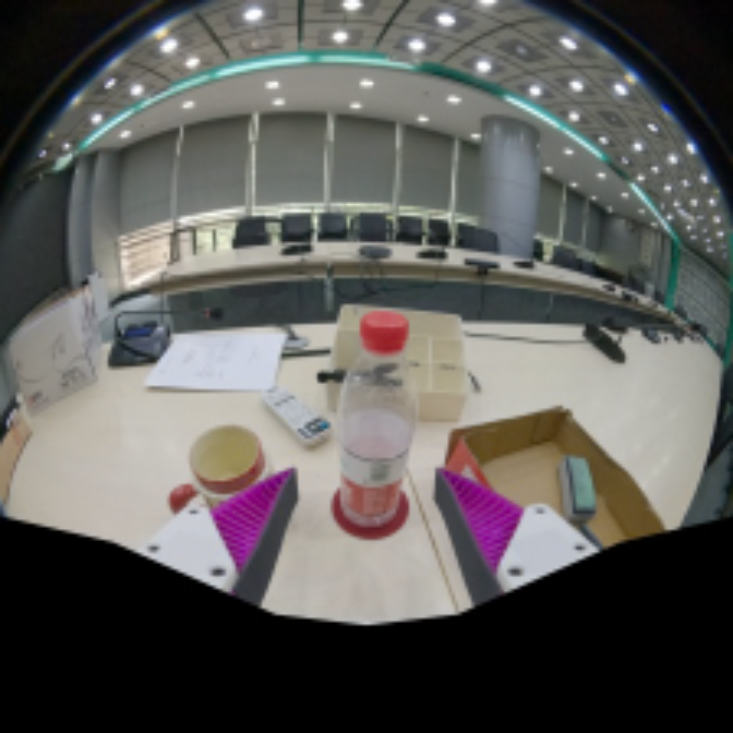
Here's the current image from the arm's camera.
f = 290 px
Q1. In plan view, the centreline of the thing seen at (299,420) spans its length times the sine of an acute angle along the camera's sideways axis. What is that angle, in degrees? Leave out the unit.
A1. 46

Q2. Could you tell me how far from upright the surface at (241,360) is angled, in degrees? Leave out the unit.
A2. 87

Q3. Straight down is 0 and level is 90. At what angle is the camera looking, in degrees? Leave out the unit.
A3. 59

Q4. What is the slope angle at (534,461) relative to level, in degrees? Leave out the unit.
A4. 0

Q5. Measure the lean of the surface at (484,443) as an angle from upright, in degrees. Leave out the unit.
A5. 8

